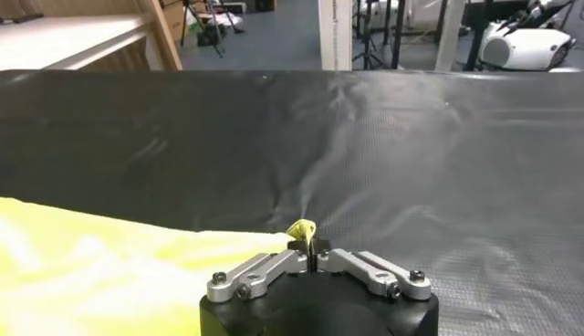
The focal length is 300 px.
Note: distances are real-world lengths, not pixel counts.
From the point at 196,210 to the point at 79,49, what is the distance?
0.976 meters

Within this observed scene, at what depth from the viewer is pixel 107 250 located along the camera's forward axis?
10.29 inches

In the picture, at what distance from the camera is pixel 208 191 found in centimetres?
32.0

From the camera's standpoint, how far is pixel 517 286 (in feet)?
0.680

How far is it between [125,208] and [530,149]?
43.9 cm

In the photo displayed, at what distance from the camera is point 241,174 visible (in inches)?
13.29

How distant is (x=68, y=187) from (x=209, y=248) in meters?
0.218

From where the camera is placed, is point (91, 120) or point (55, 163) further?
point (91, 120)

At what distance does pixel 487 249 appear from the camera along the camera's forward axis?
233 mm

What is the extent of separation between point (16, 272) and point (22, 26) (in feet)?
5.233

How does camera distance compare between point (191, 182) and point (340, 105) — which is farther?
point (340, 105)

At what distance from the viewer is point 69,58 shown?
0.898m

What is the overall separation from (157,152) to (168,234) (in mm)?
161

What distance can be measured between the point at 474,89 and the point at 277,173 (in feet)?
1.118

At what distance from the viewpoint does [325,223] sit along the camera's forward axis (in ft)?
0.879

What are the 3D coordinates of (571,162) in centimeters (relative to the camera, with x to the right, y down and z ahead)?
(28.5, -1.2, 30.5)

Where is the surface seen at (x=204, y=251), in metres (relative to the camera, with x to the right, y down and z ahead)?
(-0.074, 0.065, 0.250)

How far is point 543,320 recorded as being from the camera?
0.188 metres

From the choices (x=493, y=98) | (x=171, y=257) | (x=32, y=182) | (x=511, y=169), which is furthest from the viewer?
(x=493, y=98)

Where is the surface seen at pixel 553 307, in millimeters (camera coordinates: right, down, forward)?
(169, 87, 194)

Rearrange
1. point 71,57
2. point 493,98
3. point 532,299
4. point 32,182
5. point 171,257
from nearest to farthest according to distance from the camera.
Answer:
point 532,299 < point 171,257 < point 32,182 < point 493,98 < point 71,57

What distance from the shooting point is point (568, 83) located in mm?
442

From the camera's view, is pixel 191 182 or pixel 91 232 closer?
pixel 91 232
